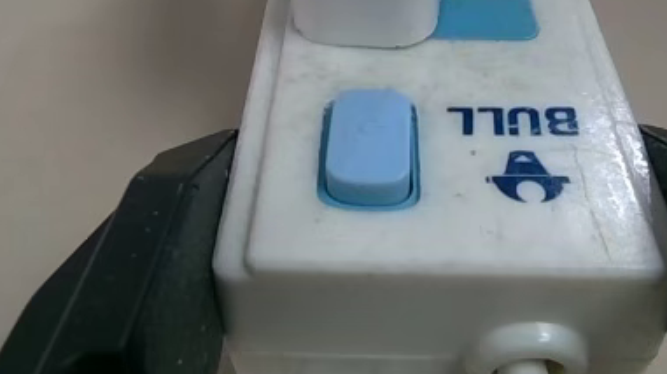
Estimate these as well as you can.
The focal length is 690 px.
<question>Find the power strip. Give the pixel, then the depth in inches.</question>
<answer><447, 207>, 3in</answer>
